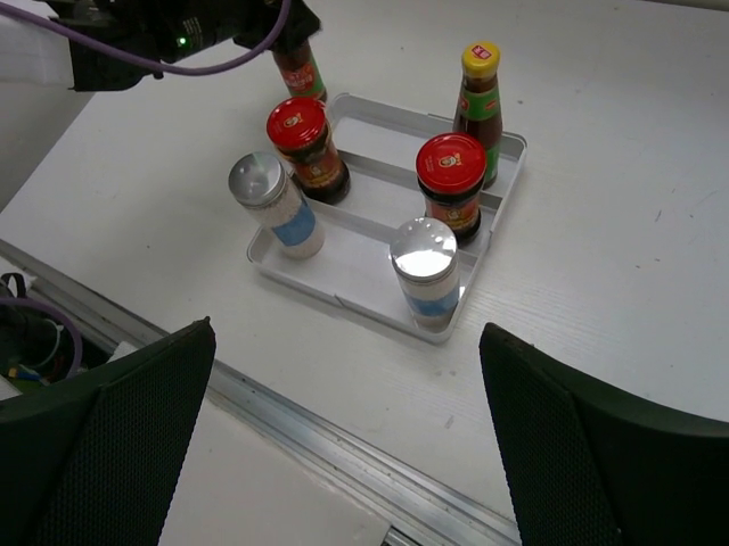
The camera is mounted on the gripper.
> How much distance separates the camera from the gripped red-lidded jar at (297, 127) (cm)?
47.3 cm.
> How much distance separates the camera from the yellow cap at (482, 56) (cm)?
39.0 cm.
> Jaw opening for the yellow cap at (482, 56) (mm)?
33 mm.
